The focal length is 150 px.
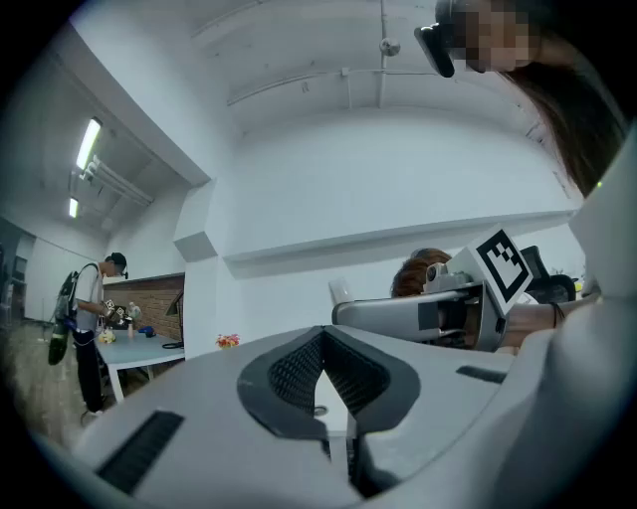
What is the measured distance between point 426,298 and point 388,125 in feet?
5.94

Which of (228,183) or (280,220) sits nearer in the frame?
(280,220)

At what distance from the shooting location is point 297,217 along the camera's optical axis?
3.259 feet

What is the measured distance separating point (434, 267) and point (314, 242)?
2.694 feet

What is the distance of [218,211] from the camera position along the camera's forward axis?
40.96 inches

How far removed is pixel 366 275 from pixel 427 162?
3.458 ft

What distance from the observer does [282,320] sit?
96.4 centimetres

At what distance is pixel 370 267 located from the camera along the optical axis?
964 millimetres

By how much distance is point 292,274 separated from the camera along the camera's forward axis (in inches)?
41.34

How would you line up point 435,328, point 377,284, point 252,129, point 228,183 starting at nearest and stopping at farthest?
point 435,328 → point 377,284 → point 228,183 → point 252,129

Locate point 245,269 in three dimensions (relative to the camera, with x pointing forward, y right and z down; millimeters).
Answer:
(1134, -590, 135)

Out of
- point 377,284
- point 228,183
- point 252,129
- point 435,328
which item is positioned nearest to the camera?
point 435,328

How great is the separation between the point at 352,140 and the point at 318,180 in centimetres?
56.7

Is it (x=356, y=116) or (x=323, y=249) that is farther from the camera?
(x=356, y=116)

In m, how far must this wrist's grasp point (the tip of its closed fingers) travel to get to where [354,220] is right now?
0.87

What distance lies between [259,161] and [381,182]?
114.9cm

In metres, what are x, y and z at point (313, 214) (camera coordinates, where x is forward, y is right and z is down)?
(0.978, -0.038, -0.259)

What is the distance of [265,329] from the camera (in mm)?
964

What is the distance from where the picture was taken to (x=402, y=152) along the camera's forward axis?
40.26 inches

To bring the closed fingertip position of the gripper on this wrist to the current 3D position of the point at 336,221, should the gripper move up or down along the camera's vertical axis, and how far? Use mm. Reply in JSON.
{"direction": "up", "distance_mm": 256}

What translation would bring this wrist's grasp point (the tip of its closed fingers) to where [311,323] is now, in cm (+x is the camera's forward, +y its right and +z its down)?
(81.5, -5.9, 40.6)

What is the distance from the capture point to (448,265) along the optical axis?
136 millimetres

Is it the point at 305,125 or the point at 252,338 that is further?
the point at 305,125

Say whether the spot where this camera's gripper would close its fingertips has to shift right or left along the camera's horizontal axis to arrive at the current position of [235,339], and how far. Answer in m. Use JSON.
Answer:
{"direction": "left", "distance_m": 0.504}

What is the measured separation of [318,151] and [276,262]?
1.02m

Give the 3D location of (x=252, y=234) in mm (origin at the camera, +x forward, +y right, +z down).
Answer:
(1026, -478, -138)

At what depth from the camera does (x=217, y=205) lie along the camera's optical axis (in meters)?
1.04
